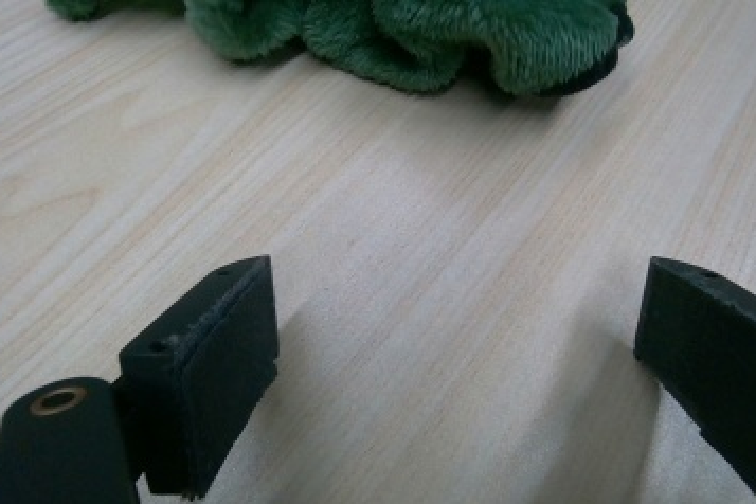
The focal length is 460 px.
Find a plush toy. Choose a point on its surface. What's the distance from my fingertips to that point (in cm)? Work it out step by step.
Where the fingertips would meet: at (456, 284), depth ≈ 11.4 cm
Plush toy: at (403, 43), depth ≈ 12.7 cm
Ahead = object depth - fingertip depth = 12.7 - 11.4 = 1.3 cm
Right of the fingertips ≈ -1.3 cm
Down from the fingertips ≈ -6.6 cm
Distance = √(ahead² + right² + down²) = √(1.3² + (-1.3)² + (-6.6)²) = 6.9 cm
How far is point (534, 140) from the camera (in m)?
0.132
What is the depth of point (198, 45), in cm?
15.1
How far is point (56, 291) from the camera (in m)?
0.109
